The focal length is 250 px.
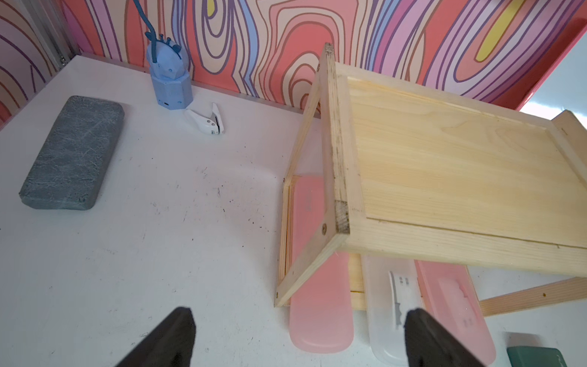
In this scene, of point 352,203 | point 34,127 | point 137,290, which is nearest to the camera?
point 352,203

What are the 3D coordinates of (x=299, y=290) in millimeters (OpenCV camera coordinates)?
(8, 122, 305)

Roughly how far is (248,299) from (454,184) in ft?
0.86

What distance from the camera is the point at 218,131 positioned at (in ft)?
1.45

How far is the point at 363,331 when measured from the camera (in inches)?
13.03

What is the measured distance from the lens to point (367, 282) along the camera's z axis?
32.7 cm

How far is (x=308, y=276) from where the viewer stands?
0.20 metres

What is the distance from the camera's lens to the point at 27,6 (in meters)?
0.41

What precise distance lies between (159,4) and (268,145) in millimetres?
286

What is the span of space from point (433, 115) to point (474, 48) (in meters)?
0.31

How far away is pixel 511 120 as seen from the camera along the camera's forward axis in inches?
10.77

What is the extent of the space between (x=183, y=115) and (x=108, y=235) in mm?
221

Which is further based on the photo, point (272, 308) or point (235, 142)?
point (235, 142)

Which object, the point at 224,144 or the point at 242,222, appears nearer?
the point at 242,222

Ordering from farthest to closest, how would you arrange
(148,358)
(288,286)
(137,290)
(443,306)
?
(443,306) > (137,290) > (288,286) > (148,358)

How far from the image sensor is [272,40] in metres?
0.46

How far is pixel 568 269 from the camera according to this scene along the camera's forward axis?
177 mm

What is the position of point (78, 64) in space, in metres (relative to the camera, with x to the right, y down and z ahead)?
(-0.384, -0.199, 0.460)

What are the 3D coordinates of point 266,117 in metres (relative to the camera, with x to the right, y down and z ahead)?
(-0.053, -0.122, 0.497)

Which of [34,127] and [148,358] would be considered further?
[34,127]

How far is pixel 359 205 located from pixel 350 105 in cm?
9.7

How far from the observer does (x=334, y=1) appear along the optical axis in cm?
40.4

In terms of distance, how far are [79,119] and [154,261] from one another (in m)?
0.22
